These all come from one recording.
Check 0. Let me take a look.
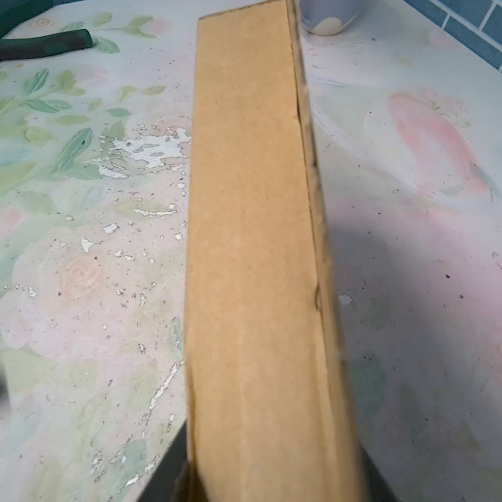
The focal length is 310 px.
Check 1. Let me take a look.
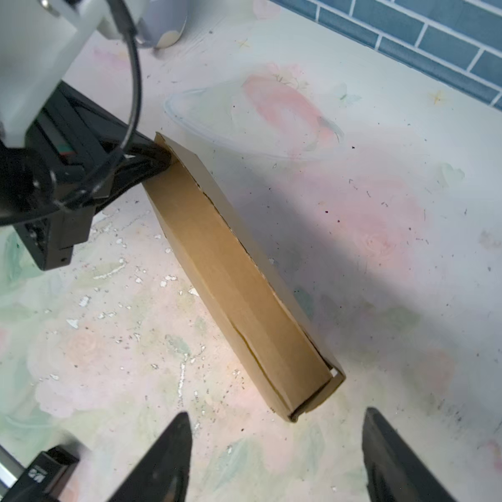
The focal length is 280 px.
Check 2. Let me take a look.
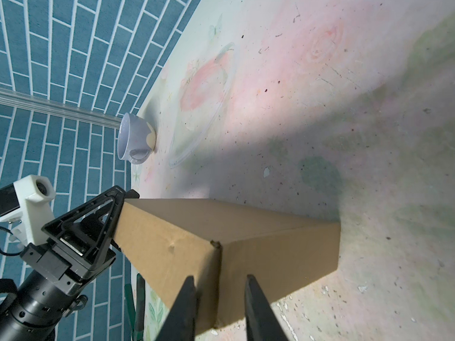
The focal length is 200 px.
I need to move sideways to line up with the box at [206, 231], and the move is 0.2in to the left.
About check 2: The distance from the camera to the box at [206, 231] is 4.7in.
